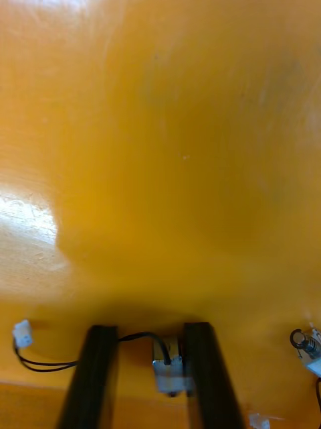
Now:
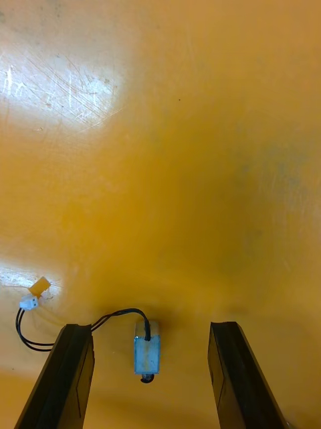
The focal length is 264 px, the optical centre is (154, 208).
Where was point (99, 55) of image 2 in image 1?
out of view
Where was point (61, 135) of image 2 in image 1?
out of view
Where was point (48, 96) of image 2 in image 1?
out of view
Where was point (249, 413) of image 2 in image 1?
on the gripper
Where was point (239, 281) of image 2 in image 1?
[294, 124]
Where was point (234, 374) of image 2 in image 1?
on the gripper
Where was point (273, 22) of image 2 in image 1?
out of view
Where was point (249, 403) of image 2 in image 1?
on the gripper
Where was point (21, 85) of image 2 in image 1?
out of view
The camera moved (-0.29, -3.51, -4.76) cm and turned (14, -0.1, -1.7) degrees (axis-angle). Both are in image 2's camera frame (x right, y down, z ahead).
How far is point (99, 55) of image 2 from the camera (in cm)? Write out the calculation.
In image 1: out of view, so can't triangulate
Estimated depth ≈ 9.0 cm
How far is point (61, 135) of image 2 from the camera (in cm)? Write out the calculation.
In image 1: out of view, so can't triangulate
Estimated depth ≈ 9.7 cm
